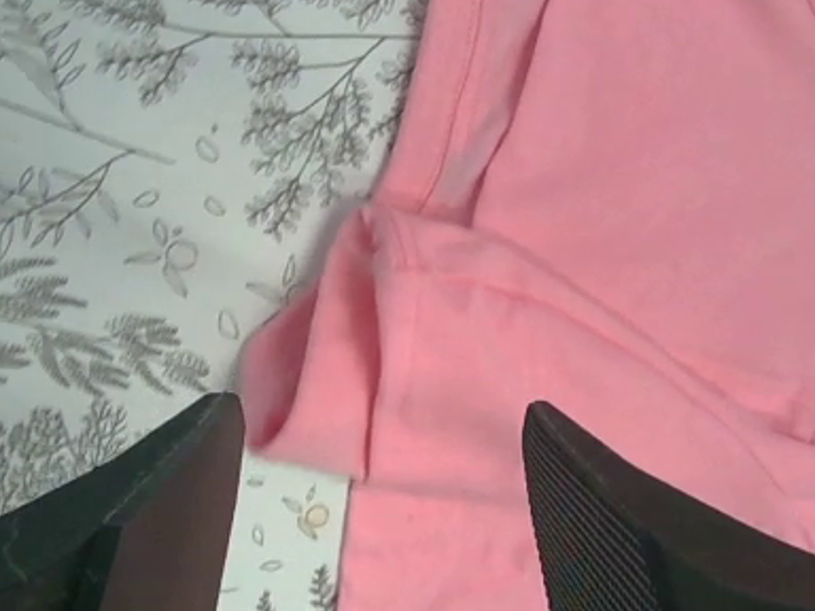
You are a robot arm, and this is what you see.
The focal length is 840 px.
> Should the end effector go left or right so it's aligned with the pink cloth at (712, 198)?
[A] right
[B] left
A
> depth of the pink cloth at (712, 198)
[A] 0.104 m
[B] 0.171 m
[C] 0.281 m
C
